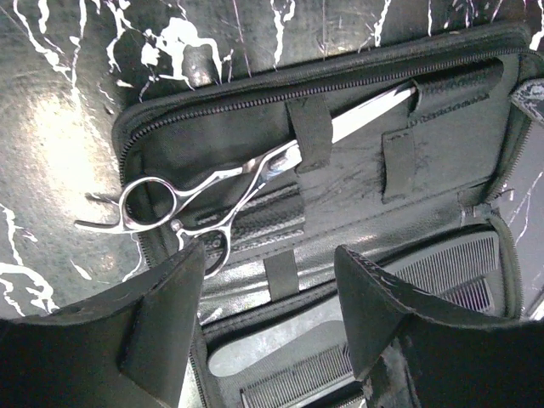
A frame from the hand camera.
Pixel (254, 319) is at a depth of 195 millimetres.
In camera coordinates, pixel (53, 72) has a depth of 123 millimetres.
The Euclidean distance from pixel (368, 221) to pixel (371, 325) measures 106 millimetres.
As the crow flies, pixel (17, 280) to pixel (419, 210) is 218 millimetres.
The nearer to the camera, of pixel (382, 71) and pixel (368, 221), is pixel (382, 71).
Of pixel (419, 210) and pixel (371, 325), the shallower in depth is pixel (371, 325).
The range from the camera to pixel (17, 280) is 154 millimetres.
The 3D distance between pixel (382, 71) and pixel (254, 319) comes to 148 millimetres.
